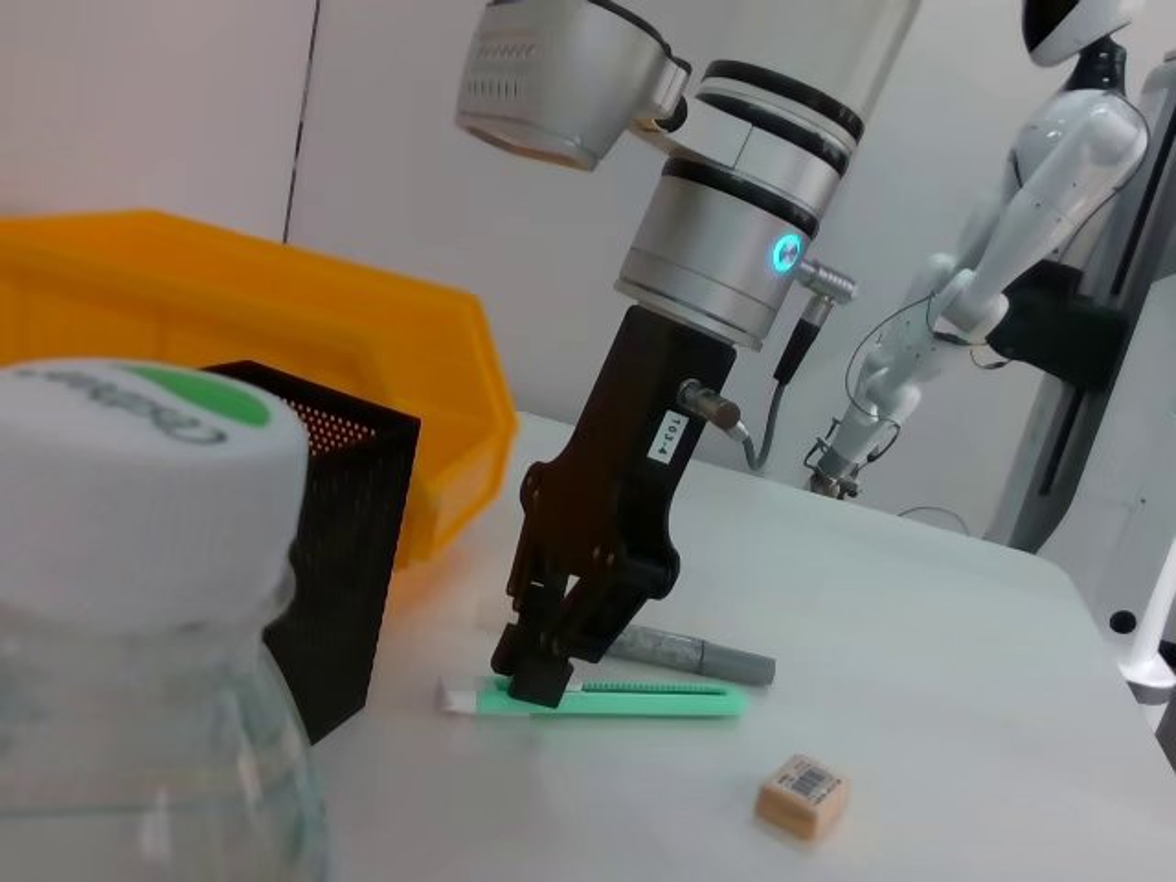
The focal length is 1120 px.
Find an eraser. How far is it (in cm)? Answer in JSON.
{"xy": [802, 800], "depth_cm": 37.9}
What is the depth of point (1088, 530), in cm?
187.3
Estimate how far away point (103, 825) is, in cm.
11.5
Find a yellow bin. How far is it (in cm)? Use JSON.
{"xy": [129, 283], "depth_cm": 43.9}
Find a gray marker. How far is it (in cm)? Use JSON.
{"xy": [638, 644], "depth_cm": 47.4}
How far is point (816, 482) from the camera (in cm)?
197.3
